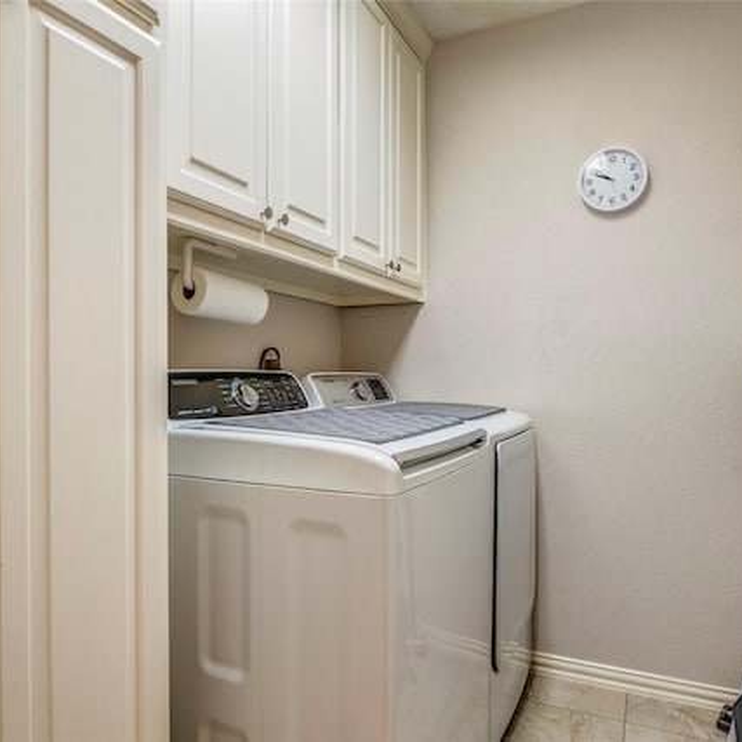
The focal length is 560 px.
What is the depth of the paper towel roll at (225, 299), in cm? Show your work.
Edges: (168, 287), (269, 303)
Physical size ≈ 26.6 cm
Size in pixels = √((269 - 168)² + (303 - 287)²) = 102 px
Depth = focal length × physical size / size in pixels = 560 × 26.6 / 102 = 146.0 cm
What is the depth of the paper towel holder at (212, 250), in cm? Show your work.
Edges: (189, 237), (189, 299)
Physical size ≈ 15.9 cm
Size in pixels = 299 - 237 = 62 px
Depth = focal length × physical size / size in pixels = 560 × 15.9 / 62 = 143.6 cm
